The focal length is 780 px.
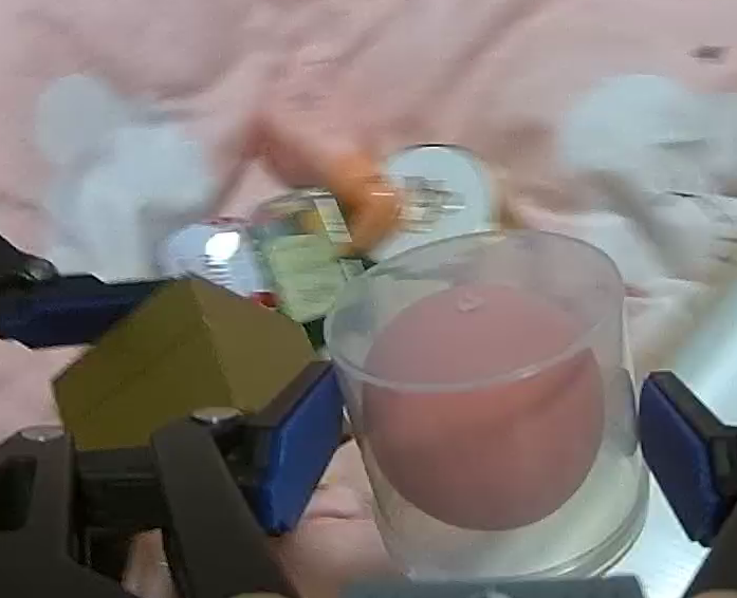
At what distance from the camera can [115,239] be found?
379mm

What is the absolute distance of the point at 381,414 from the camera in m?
0.134

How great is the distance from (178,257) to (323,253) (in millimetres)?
74

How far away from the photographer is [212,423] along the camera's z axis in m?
0.107

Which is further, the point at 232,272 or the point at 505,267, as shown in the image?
the point at 232,272

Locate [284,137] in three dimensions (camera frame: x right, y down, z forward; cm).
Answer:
(-4.4, -8.3, 40.7)

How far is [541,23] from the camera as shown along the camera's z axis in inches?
16.46

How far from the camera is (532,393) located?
0.127 m

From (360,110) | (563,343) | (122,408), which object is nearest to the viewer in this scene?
(563,343)

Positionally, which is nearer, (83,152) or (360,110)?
(83,152)

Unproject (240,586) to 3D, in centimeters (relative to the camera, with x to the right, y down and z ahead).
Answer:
(-1.2, 2.5, 6.6)

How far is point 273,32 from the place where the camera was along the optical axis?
1.482 ft

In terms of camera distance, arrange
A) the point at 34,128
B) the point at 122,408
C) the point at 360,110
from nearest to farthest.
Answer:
the point at 122,408 < the point at 34,128 < the point at 360,110

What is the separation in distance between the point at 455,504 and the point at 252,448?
4.4 centimetres

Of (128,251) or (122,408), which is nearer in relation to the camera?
(122,408)

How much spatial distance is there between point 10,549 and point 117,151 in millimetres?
359

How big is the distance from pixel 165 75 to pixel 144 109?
0.022m

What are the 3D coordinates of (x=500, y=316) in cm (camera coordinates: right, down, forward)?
(2.3, 0.3, 14.0)

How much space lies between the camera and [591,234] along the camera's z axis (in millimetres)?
378

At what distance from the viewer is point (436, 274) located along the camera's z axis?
153mm

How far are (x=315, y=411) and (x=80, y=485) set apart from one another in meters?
0.046

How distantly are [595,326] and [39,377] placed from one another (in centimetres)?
27.6

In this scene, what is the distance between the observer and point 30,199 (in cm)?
35.8
